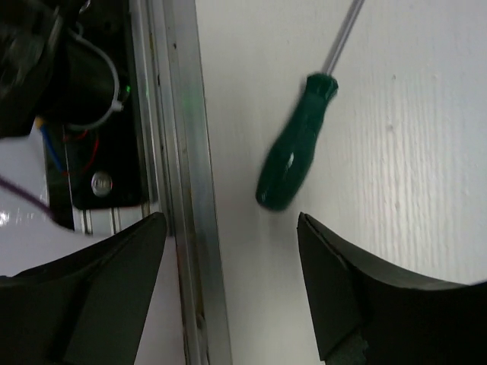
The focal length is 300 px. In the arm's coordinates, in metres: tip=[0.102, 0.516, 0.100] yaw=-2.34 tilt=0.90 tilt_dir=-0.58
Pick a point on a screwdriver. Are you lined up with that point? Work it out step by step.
Screwdriver: at (291, 153)
Where the gripper would land if lowered vertically: (258, 207)
Gap right in the image ≈ 0.027 m
Gap up in the image ≈ 0.038 m
Image right, in the arm's axes = (cos(yaw), sin(yaw)) = (cos(-2.34), sin(-2.34)) = (-0.696, -0.718)
Image up, in the arm's axes = (-sin(yaw), cos(yaw)) = (0.718, -0.696)
Move = gap right · image right + gap up · image up = 0.027 · (-0.696, -0.718) + 0.038 · (0.718, -0.696) = (0.008, -0.046) m
Target = tip + move = (0.102, 0.516) + (0.008, -0.046) = (0.110, 0.470) m
Length of the move = √(0.008² + (-0.046)²) = 0.047 m
Lined up (within 0.02 m)? 0.047 ≥ 0.02, so no
